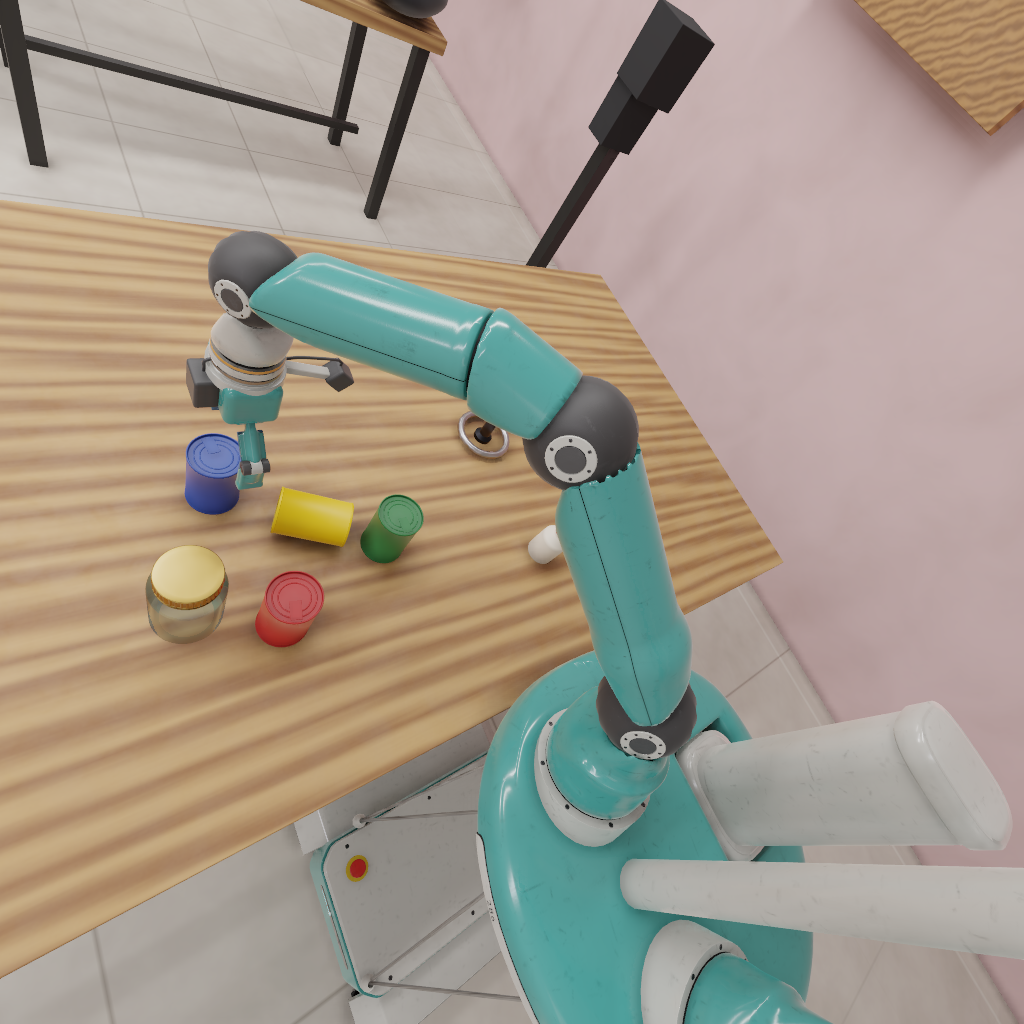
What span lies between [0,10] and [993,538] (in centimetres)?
350.7

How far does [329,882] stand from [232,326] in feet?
3.772

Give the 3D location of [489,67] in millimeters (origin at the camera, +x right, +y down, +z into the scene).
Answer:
(-142, -2804, 3357)

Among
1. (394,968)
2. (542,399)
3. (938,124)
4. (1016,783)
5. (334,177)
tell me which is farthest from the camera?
(334,177)

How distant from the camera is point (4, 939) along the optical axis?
1.560 ft

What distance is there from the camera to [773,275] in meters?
2.296

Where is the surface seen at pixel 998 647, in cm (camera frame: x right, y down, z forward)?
(177.5, 49.4, 194.2)

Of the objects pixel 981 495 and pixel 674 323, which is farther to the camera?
pixel 674 323

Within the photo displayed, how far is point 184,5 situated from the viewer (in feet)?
8.809

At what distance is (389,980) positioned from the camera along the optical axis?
107.3 cm

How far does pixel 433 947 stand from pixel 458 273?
1513mm

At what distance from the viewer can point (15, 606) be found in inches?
23.21

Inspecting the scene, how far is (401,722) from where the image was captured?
2.387ft

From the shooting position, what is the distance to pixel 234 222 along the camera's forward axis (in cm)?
214.7

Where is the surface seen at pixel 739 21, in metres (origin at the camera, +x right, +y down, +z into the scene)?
(0.946, -2.040, 2.213)

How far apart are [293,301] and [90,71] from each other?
286.4 centimetres

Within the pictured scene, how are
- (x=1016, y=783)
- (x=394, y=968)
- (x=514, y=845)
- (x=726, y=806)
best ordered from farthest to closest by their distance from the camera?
(x=1016, y=783), (x=394, y=968), (x=726, y=806), (x=514, y=845)

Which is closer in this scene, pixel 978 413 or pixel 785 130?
pixel 978 413

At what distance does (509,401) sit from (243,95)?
262.9cm

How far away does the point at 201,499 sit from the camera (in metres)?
0.706

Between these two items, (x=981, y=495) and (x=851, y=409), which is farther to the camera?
(x=851, y=409)

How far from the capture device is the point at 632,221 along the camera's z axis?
277.6 centimetres

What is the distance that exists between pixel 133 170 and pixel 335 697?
2.366 metres
